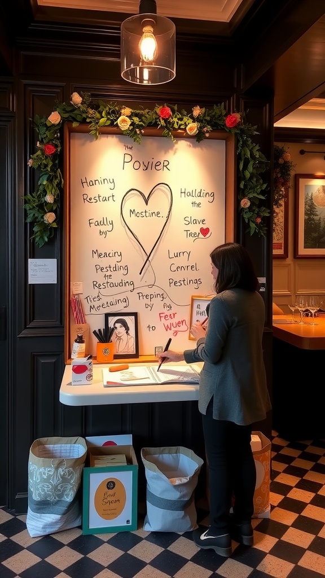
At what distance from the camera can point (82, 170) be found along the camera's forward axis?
274 centimetres

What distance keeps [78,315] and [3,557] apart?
51.5 inches

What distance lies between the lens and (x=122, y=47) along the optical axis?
215cm

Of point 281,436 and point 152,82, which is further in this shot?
point 281,436

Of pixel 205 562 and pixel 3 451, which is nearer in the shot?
pixel 205 562

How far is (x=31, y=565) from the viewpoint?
2.18 metres

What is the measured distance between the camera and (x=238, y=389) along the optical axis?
2117 mm

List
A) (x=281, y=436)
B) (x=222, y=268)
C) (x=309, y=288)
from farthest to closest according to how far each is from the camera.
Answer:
(x=309, y=288) → (x=281, y=436) → (x=222, y=268)

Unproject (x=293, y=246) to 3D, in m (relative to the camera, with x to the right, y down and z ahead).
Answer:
(1.63, -0.53, 5.60)

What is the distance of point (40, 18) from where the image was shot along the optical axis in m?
2.51

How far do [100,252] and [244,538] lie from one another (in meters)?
1.77

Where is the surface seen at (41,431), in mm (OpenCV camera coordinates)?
(-731, 860, 2727)

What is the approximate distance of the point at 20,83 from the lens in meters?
2.62

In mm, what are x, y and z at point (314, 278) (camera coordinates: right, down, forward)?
(1917, -132, 5695)

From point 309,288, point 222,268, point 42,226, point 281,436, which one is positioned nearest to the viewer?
point 222,268

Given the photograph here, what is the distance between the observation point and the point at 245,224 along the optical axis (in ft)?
9.46

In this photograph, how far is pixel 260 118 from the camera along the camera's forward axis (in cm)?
290

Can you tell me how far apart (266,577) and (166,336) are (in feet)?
4.53

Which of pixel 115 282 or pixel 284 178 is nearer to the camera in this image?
pixel 115 282

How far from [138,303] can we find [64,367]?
60 cm

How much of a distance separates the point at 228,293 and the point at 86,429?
1321mm

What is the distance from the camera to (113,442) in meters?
2.74

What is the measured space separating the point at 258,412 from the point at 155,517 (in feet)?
2.76
